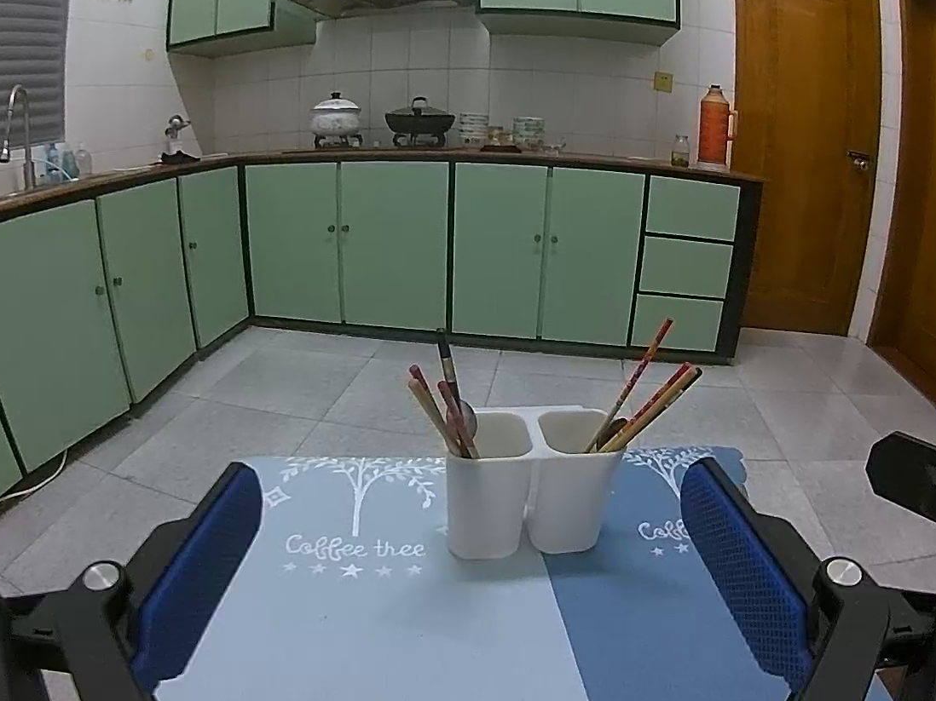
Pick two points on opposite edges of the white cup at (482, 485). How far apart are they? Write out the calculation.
Physical span ≈ 6.9 cm
Endpoints: (447, 485), (530, 485)
Span in pixels = 530 − 447 = 83 px
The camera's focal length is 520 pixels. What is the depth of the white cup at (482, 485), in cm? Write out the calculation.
Depth = focal length × physical span / span in pixels = 520 × 6.9 / 83 = 43.2 cm
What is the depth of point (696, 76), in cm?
212.7
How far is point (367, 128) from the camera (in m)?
2.457
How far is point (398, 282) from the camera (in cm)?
213.1
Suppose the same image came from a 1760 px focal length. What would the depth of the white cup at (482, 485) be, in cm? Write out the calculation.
Depth = focal length × physical span / span in pixels = 1760 × 6.9 / 83 = 146.3 cm
